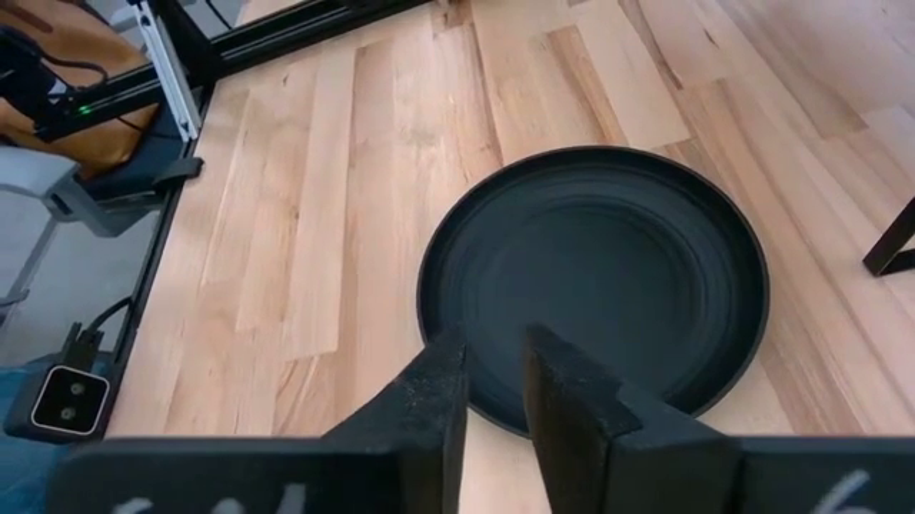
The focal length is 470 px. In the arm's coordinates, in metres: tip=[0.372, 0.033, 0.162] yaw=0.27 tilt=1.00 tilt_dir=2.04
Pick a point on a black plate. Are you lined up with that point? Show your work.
Black plate: at (595, 244)
Going straight down, the gripper lands at: (572, 474)
Gap right in the picture ≈ 0.035 m
Gap up in the picture ≈ 0.134 m
Picture right, in the arm's axes = (cos(yaw), sin(yaw)) = (cos(0.27), sin(0.27)) = (0.964, 0.267)
Picture up, in the arm's axes = (-sin(yaw), cos(yaw)) = (-0.267, 0.964)
Move = gap right · picture right + gap up · picture up = 0.035 · (0.964, 0.267) + 0.134 · (-0.267, 0.964) = (-0.002, 0.139) m
New position = tip + move = (0.372, 0.033) + (-0.002, 0.139) = (0.370, 0.172) m
Distance to move = √((-0.002)² + 0.139²) = 0.139 m
Lined up (within 0.02 m)? 0.139 ≥ 0.02, so no
